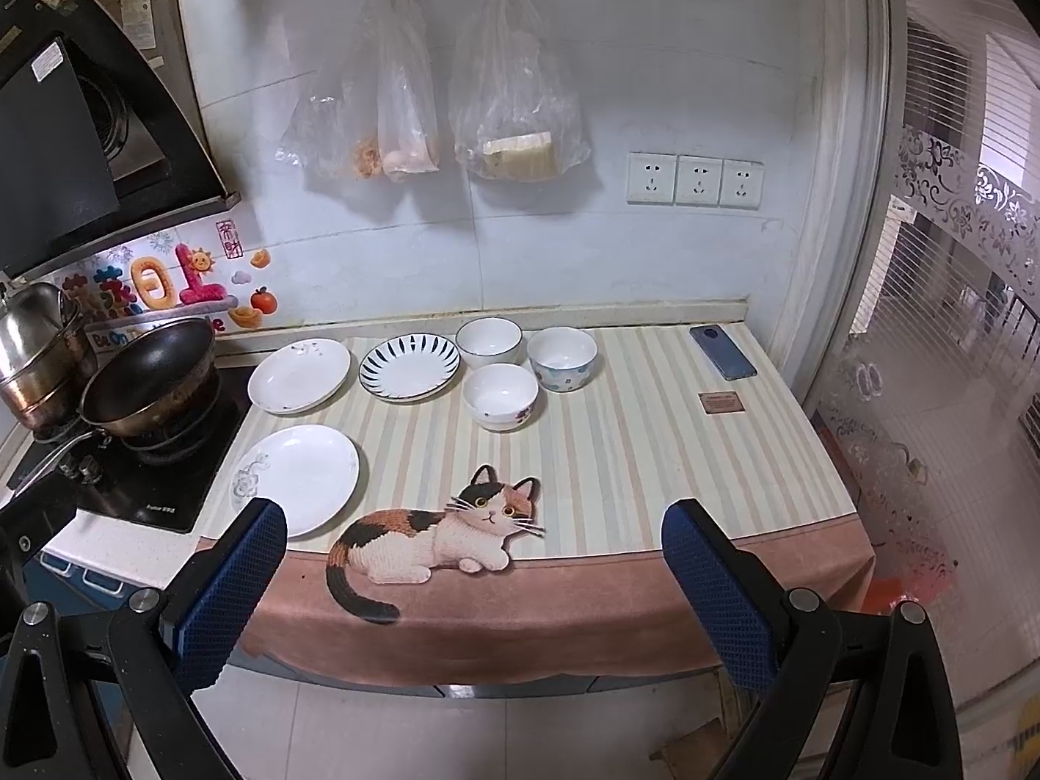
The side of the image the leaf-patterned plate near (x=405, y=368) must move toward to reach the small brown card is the right.
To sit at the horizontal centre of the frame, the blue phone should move left.
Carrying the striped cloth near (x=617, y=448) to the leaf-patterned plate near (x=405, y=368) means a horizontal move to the left in the frame.
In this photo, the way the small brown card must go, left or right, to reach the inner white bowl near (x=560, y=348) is left.
